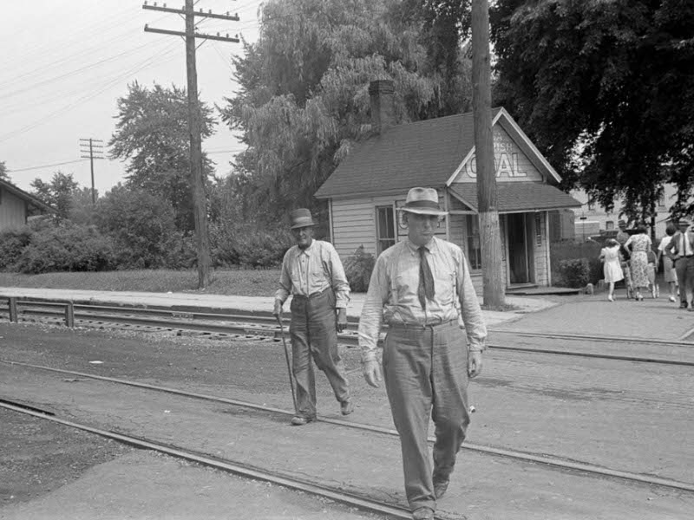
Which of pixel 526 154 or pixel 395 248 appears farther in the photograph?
pixel 526 154

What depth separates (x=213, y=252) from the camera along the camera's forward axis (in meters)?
37.1

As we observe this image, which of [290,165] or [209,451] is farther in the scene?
[290,165]

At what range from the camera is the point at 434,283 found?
18.4ft

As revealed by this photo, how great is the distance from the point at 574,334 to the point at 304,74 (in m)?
28.2

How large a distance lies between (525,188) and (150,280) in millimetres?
13937

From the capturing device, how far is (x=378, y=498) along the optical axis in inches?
239

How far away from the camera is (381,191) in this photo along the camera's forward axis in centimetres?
2522

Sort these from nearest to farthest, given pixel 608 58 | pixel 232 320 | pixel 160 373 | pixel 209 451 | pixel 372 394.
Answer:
pixel 209 451 → pixel 372 394 → pixel 160 373 → pixel 232 320 → pixel 608 58

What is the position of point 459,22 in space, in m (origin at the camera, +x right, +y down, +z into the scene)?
(3.97, -8.39, 31.98)

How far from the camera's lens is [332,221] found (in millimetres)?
27392

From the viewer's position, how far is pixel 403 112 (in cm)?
3837

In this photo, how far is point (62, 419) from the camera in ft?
30.5

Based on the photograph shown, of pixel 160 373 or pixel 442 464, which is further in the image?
pixel 160 373

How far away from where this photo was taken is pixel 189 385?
11.3 meters

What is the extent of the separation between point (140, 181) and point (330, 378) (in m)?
58.0

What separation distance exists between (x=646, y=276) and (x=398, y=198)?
23.6 ft

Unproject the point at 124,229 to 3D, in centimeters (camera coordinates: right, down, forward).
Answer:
(-955, -132, 3886)

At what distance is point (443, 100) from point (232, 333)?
2643 centimetres

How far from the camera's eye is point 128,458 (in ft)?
24.6

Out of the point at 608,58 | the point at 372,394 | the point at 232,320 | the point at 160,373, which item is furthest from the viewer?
the point at 608,58

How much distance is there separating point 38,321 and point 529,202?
511 inches

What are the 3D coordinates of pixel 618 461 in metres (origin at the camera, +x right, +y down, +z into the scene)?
(2.02, 1.50, 6.74)
